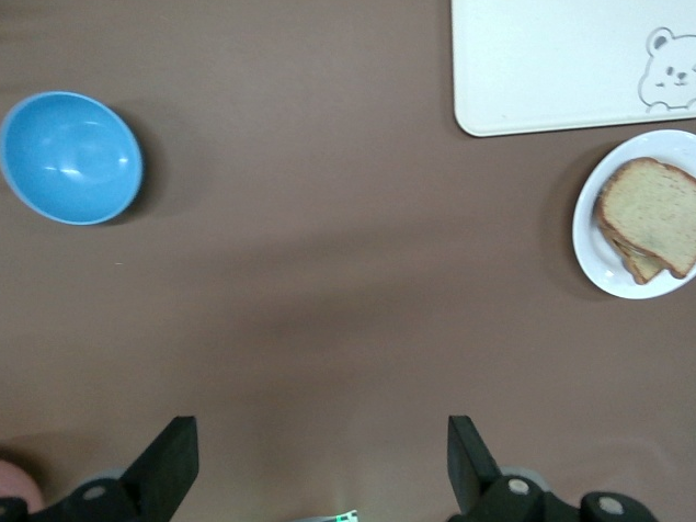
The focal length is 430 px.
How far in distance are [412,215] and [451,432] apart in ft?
1.395

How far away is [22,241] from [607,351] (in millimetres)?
805

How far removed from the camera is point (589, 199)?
549 mm

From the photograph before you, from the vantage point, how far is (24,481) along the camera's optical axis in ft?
1.800

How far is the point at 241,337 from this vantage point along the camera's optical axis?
0.563 m

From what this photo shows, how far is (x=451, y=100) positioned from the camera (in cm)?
51.7

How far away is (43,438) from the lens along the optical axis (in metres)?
0.569

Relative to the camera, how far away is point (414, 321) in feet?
1.915

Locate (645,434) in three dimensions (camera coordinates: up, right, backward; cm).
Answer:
(-28.1, 48.0, -67.5)

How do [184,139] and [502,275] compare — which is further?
[502,275]

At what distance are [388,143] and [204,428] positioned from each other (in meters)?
0.459

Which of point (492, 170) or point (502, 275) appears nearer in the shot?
point (492, 170)

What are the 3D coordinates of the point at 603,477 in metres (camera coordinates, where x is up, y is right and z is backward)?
(-0.357, 0.421, -0.687)

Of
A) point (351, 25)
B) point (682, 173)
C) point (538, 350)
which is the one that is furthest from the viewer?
point (538, 350)

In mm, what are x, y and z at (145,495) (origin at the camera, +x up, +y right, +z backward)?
(-63, -55, -114)

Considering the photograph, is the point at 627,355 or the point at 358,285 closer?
the point at 358,285

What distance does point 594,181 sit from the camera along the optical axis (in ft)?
1.774

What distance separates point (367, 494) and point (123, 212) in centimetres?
53.2

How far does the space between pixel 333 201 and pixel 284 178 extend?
67 millimetres

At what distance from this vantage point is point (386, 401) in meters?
0.609

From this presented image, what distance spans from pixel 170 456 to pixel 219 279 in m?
0.429

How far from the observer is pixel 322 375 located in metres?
0.589

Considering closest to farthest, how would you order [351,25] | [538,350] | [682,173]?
[351,25]
[682,173]
[538,350]
